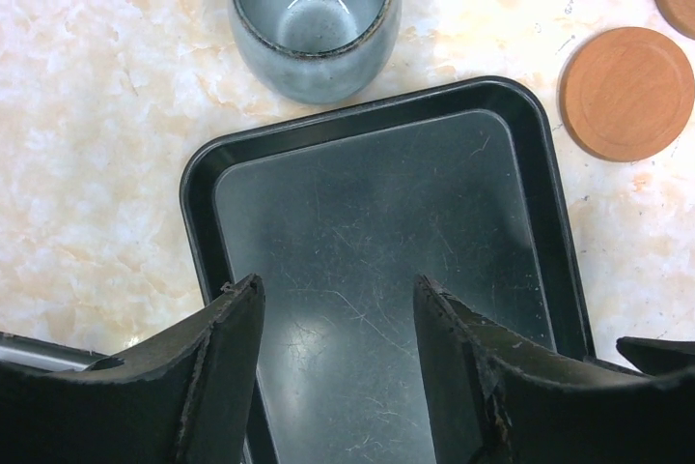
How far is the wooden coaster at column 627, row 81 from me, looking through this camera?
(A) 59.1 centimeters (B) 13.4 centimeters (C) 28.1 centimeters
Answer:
C
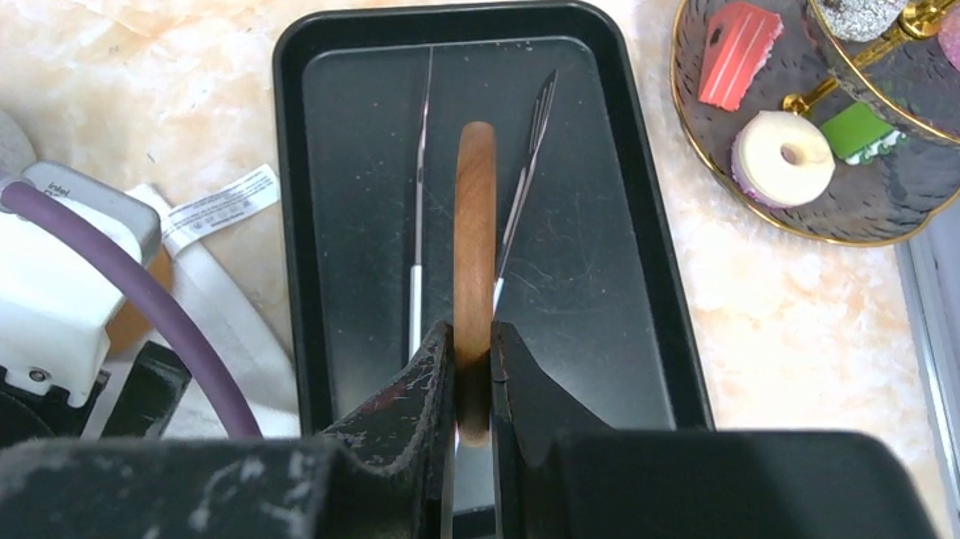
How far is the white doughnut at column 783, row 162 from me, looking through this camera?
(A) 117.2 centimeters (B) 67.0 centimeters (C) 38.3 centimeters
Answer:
C
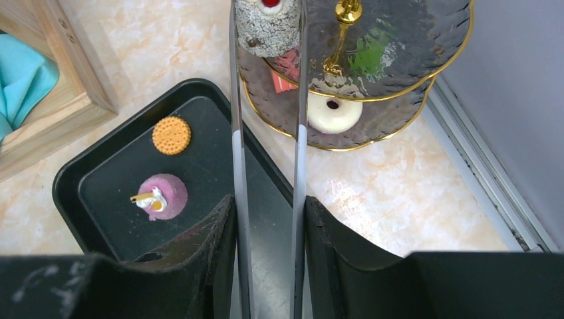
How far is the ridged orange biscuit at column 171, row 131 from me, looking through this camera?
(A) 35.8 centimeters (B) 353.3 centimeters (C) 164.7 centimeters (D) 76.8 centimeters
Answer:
A
